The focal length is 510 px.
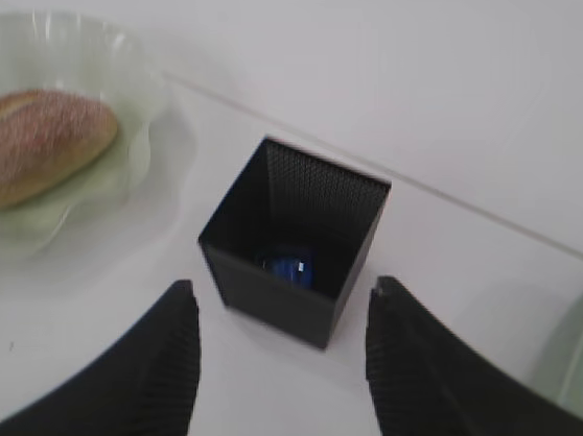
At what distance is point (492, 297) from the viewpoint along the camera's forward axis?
0.336 metres

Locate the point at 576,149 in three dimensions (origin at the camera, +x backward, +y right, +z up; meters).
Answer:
(-0.387, 0.213, 0.052)

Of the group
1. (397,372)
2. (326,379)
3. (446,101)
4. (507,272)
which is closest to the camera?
(397,372)

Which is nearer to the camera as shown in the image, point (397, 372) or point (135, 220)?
point (397, 372)

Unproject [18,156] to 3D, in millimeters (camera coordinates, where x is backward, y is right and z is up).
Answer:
(-324, -173, 39)

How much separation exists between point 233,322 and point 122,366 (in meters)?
0.251

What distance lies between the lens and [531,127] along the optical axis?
39.8 centimetres

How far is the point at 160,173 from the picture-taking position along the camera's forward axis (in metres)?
0.385

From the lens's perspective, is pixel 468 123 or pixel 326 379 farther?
pixel 468 123

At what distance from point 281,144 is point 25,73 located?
26.6cm

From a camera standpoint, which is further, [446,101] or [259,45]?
[259,45]

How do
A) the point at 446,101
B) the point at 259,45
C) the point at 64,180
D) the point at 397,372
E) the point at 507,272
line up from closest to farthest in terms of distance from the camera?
the point at 397,372 < the point at 507,272 < the point at 64,180 < the point at 446,101 < the point at 259,45

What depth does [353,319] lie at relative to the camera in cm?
33.0

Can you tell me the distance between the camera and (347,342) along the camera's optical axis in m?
0.324

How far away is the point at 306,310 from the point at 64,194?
22.0cm

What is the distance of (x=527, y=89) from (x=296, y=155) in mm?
251

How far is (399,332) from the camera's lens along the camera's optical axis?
9.3 centimetres

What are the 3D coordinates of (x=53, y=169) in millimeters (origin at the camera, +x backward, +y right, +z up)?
(-344, -160, 33)

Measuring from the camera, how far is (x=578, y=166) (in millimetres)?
380

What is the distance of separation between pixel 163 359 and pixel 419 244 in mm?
287

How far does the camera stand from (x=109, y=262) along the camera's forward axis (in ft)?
1.154

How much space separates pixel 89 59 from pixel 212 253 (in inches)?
9.69

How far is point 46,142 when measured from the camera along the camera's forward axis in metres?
0.330
